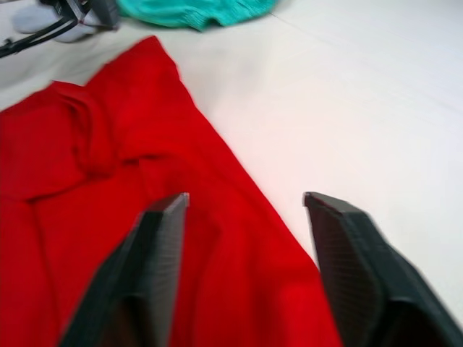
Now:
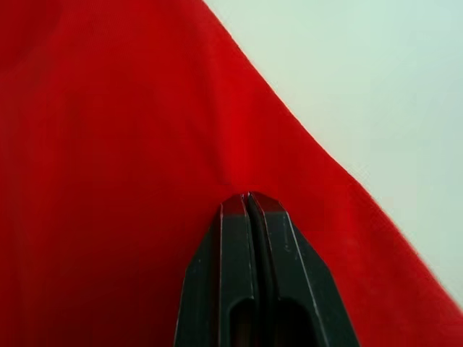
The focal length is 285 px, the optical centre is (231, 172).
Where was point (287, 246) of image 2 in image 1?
on the gripper
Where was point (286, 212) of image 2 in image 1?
on the gripper
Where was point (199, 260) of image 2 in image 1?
on the gripper
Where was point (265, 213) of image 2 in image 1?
on the gripper
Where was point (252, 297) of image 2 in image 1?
on the gripper
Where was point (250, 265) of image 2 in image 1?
on the gripper
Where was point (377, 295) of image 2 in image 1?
out of view
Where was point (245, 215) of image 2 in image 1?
on the gripper
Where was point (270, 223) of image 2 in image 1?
on the gripper
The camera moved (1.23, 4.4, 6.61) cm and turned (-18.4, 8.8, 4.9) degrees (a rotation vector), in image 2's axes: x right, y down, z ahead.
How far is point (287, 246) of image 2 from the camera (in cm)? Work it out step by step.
In image 1: it moves with the camera, so can't triangulate
Depth by eye ≈ 6.4 cm
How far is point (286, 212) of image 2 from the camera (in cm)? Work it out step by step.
In image 1: it moves with the camera, so can't triangulate
Depth by eye ≈ 7.3 cm
